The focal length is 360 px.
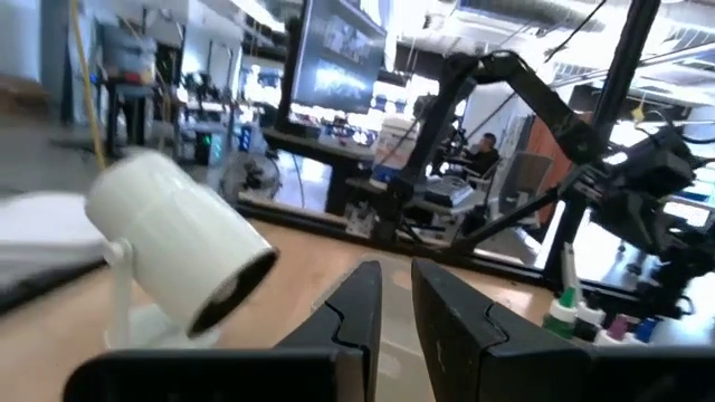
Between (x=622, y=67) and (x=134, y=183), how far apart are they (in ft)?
2.566

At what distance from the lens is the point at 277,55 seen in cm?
445.2

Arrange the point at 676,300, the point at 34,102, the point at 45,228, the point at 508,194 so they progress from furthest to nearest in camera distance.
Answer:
the point at 34,102 → the point at 508,194 → the point at 45,228 → the point at 676,300

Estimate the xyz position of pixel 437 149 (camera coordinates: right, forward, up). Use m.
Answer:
(0.156, 0.732, 0.115)

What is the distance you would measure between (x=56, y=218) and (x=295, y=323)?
1.016m

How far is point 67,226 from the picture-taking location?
100.5 cm

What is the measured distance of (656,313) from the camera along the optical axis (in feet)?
2.318

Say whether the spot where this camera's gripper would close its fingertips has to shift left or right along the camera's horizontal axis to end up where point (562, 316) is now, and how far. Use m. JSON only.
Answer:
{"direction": "right", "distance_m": 0.222}

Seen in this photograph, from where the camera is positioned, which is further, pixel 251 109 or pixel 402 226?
pixel 251 109

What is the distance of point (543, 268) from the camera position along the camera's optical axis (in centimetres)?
74.3

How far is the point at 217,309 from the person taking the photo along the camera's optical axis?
0.334m

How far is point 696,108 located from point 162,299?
5209 millimetres

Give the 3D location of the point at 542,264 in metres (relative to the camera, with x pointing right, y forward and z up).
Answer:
(0.378, 0.748, -0.121)

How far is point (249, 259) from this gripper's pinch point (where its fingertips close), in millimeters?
207

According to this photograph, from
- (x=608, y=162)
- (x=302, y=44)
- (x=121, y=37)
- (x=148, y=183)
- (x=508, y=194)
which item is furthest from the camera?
(x=121, y=37)

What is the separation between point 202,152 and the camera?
4133mm

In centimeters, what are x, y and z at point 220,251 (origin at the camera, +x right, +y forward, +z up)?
(-11.0, 28.6, -3.6)

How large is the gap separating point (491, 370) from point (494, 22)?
4.970m

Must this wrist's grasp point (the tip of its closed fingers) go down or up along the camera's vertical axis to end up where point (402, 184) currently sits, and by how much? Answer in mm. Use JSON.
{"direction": "up", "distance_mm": 61}

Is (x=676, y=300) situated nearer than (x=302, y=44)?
Yes

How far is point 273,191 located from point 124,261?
318.6cm

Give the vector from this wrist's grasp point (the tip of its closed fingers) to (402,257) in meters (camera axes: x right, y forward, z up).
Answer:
(0.075, 0.617, -0.084)

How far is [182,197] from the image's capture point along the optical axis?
302 millimetres

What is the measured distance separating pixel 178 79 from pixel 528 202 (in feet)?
14.262

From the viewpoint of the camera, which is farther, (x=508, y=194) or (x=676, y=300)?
(x=508, y=194)

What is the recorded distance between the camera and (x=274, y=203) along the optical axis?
0.840m

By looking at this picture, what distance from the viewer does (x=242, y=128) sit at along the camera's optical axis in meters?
4.387
